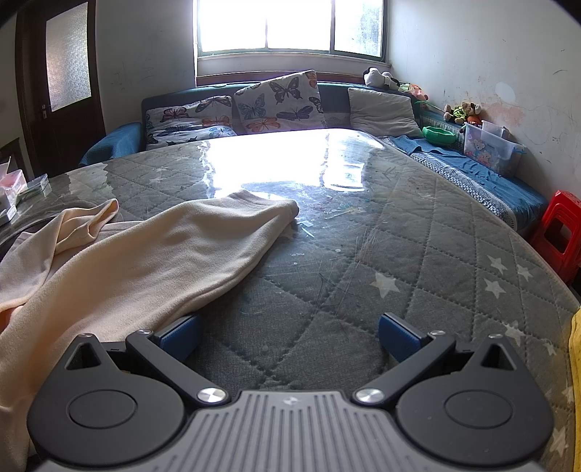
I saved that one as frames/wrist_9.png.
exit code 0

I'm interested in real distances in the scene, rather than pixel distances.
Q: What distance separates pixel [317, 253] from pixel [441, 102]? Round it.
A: roughly 2.56 m
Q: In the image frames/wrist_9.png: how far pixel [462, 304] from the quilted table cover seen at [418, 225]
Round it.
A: roughly 0.10 m
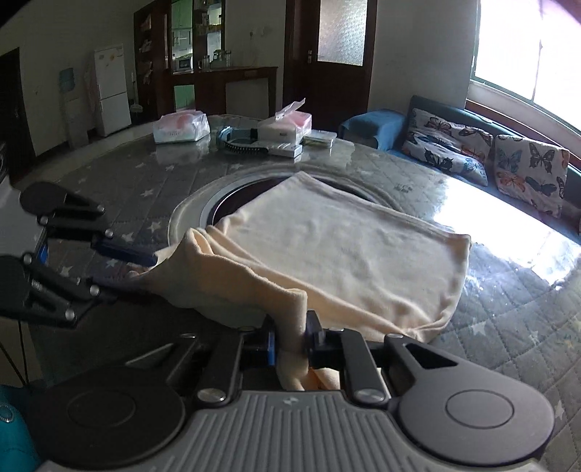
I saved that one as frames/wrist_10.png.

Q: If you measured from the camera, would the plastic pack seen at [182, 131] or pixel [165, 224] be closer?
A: pixel [165, 224]
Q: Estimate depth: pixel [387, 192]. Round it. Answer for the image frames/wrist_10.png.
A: roughly 0.41 m
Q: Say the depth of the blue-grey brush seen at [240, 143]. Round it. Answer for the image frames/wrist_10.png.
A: roughly 0.50 m
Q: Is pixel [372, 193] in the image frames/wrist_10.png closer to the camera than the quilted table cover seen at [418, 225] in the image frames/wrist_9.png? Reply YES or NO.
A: NO
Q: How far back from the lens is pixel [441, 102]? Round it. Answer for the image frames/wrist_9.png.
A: roughly 1.90 m
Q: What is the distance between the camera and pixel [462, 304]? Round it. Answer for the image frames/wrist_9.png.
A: roughly 0.16 m
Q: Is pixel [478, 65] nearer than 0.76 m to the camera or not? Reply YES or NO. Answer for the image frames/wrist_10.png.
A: NO
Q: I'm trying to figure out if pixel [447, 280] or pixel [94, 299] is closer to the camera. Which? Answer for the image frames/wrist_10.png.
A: pixel [94, 299]
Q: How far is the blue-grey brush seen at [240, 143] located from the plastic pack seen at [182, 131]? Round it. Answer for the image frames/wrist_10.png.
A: roughly 0.18 m
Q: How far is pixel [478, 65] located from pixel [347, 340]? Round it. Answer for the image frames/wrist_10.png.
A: roughly 2.92 m
